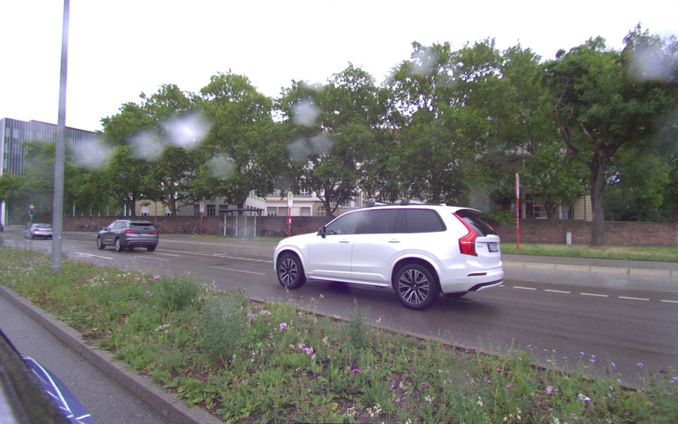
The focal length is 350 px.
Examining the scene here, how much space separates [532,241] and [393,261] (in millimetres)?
2117

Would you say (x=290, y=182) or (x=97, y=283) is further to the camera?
(x=290, y=182)

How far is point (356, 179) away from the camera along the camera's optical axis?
30.6 metres

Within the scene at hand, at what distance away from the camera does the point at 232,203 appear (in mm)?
46611

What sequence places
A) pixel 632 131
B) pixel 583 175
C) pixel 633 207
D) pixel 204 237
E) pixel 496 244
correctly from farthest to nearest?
pixel 633 207, pixel 204 237, pixel 583 175, pixel 632 131, pixel 496 244

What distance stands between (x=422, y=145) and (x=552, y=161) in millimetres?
10811

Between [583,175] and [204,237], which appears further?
[204,237]

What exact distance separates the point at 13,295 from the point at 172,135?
33.7 meters

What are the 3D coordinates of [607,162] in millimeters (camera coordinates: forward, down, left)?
(17351, -2314, -13505)

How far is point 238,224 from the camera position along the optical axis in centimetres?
4046

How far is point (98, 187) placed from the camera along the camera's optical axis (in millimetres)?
44590

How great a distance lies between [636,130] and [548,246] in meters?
17.0

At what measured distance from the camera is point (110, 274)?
8.12 m

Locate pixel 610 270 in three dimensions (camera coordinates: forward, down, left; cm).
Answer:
(1138, 186, -892)

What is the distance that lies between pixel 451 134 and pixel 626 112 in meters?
16.8

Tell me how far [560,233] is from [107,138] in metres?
45.3

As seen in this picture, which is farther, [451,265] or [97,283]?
[97,283]

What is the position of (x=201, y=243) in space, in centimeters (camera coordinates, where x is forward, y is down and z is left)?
(2714, 246, 1021)

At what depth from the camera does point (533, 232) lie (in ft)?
16.0

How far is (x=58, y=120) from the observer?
8.88 meters

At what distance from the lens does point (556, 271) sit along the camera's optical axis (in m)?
4.64

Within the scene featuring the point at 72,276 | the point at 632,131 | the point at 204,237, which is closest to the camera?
the point at 72,276

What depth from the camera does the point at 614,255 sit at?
13.9 metres
